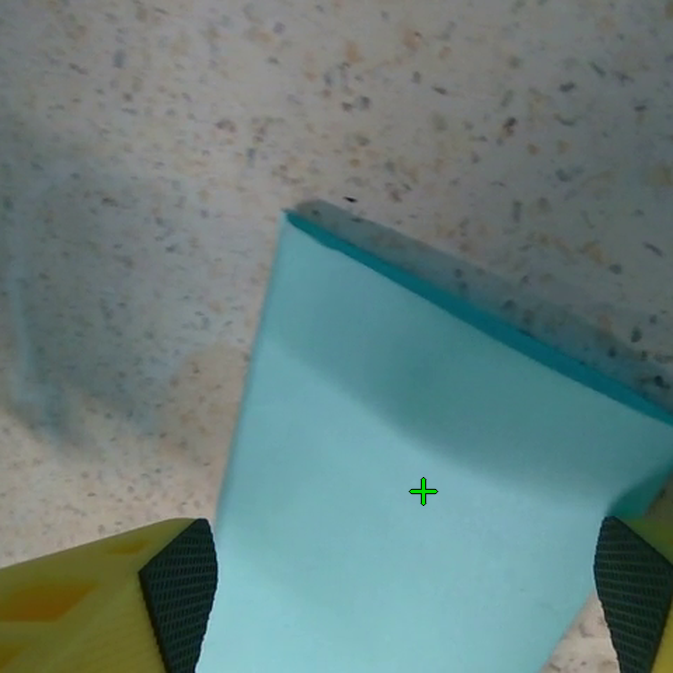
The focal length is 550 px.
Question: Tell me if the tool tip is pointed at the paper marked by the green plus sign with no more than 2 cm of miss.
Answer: Yep

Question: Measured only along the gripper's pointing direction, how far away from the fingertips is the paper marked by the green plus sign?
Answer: 2.3 cm

